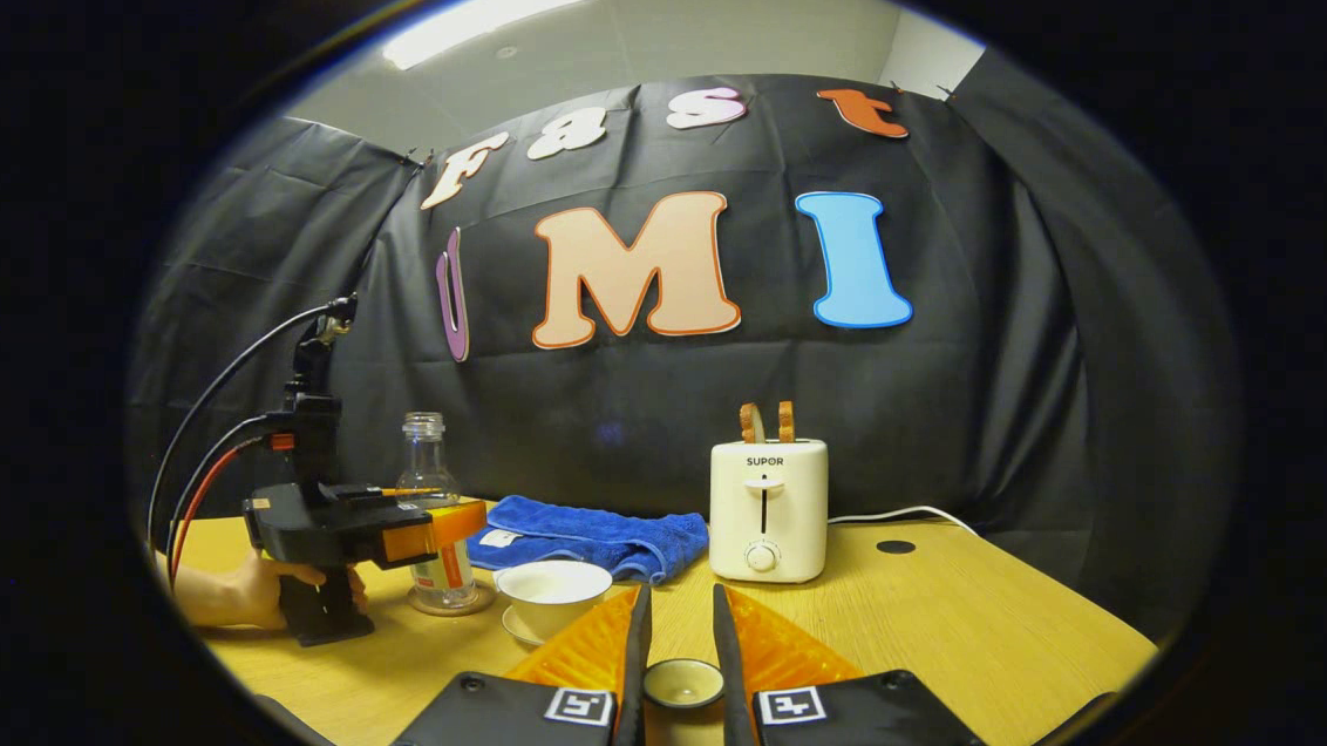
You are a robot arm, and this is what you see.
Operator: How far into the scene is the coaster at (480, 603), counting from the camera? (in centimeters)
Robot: 28.1 centimeters.
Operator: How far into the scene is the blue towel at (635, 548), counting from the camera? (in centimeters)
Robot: 41.1 centimeters.
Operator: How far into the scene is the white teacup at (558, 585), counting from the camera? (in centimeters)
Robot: 25.8 centimeters.
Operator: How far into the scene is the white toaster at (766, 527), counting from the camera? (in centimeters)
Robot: 35.8 centimeters.
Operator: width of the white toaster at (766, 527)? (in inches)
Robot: 4.9 inches.
